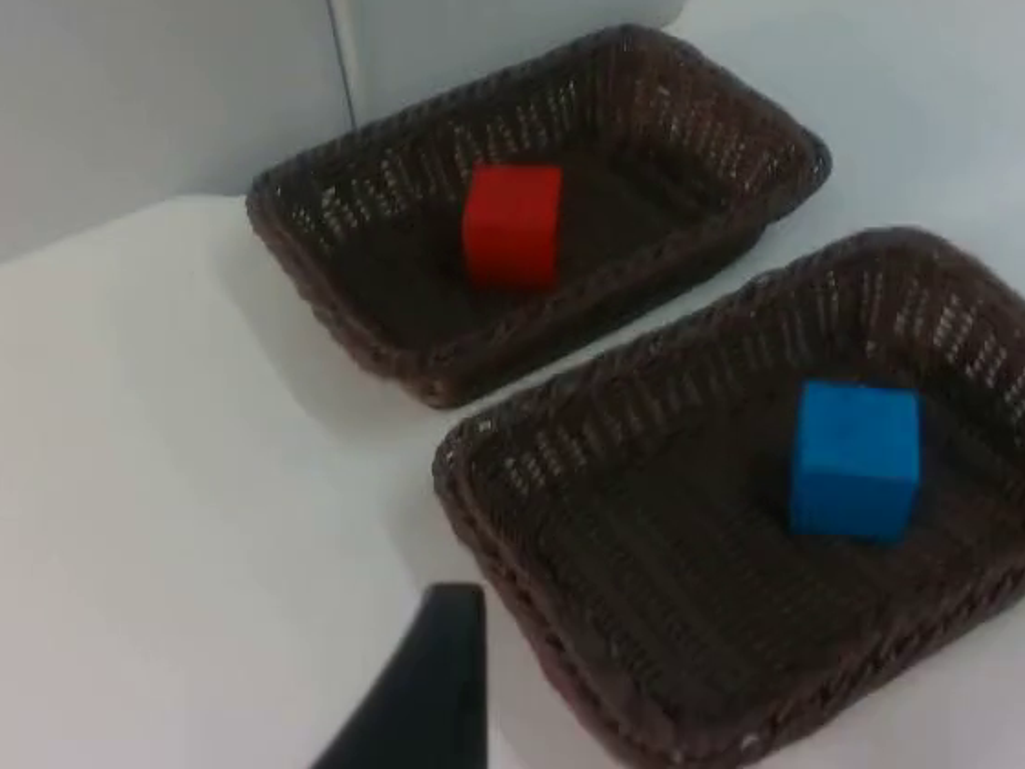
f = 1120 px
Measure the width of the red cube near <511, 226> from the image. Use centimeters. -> 5.1 cm
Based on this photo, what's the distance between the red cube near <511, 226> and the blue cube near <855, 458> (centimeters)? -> 21.5 cm
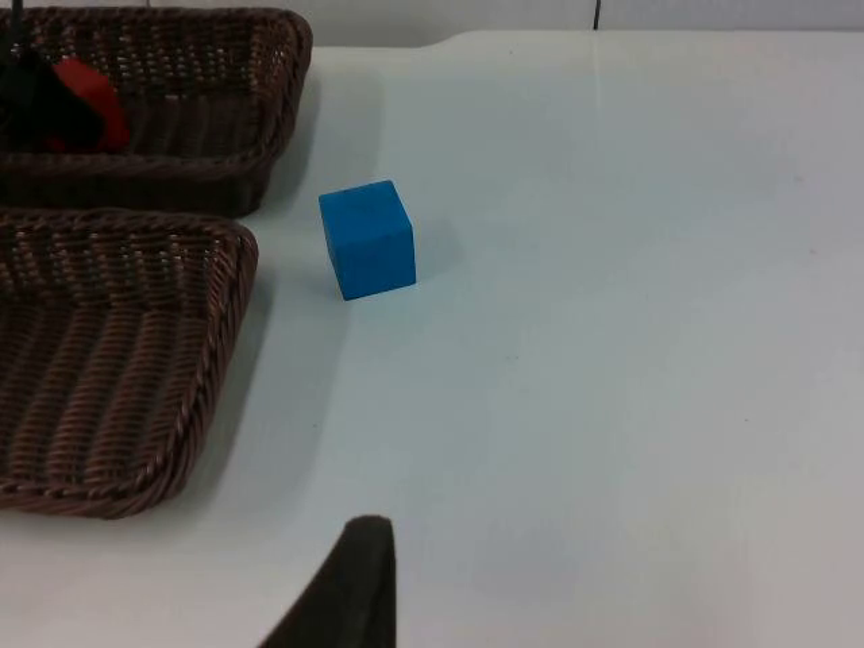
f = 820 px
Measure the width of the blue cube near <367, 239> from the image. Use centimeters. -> 5.2 cm
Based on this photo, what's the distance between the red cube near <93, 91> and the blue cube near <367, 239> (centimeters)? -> 23.2 cm
